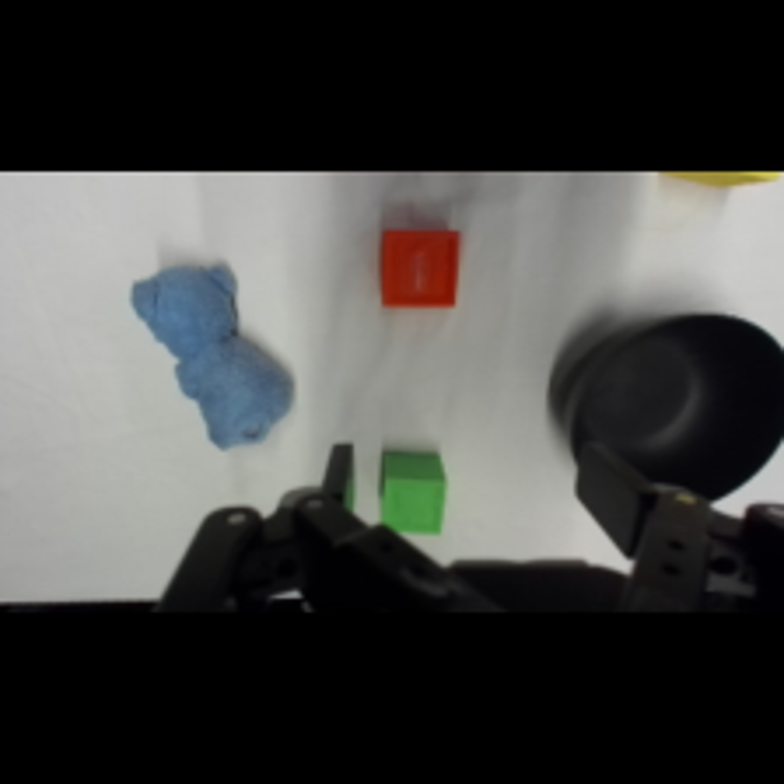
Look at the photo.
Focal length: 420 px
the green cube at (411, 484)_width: 0.06 m
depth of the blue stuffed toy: 0.34 m
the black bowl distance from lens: 0.39 m
